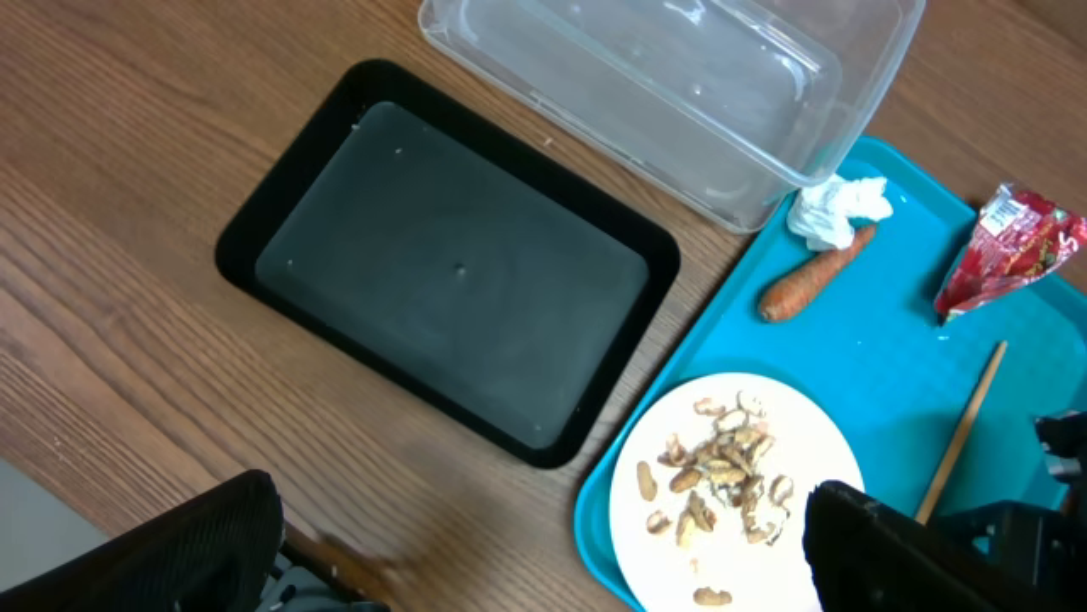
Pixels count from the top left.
[request] In standard image coordinates, is the x value of the plate at pixel 756,570 less than half the image width?
A: no B: yes
[reply] A
[request] Which way must the camera pan, right or left, for the plate at pixel 756,570 to arrive at the middle of the frame?
A: left B: right
[reply] B
